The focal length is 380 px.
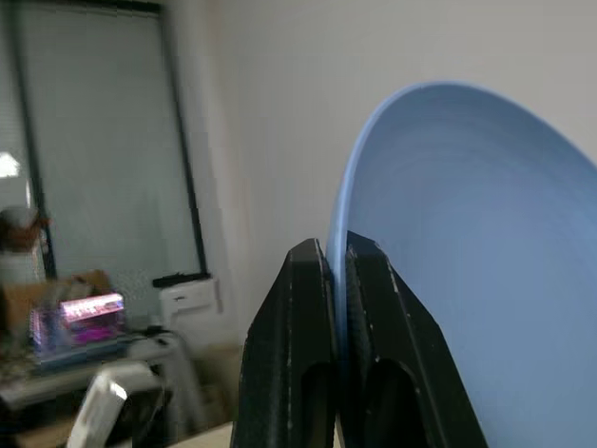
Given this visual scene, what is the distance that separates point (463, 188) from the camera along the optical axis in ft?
0.530

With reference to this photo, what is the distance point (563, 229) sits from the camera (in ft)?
0.585

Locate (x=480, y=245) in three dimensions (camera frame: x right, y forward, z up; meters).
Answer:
(0.076, 0.155, -0.009)

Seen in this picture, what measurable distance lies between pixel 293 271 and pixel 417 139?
0.091 m

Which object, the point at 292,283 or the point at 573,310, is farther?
the point at 573,310

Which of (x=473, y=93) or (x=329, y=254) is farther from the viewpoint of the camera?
(x=473, y=93)

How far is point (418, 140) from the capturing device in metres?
0.142

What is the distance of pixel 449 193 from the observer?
0.156 meters

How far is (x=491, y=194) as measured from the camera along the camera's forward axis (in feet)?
0.557

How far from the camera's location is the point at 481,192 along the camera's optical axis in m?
0.167

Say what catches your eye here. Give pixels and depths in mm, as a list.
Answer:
- blue plate (479, 262): 152 mm

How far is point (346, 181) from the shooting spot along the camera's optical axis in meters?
0.092

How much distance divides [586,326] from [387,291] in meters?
0.148

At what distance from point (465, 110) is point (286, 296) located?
0.419 ft

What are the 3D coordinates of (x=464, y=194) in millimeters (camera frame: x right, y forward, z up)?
(71, 161, 13)

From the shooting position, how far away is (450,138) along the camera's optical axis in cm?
15.7
